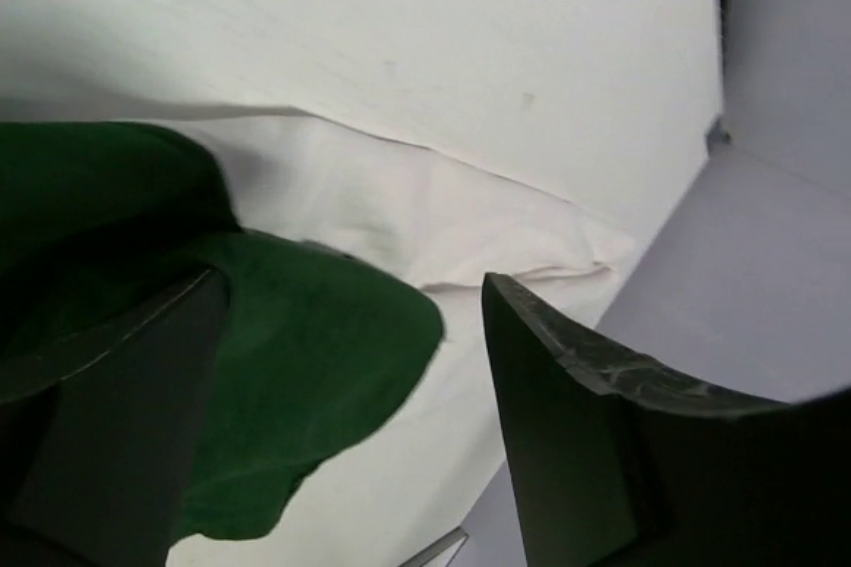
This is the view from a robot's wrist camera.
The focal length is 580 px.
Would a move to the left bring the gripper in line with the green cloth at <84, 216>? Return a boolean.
True
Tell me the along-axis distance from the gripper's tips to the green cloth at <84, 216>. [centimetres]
Something like 0.7 cm.
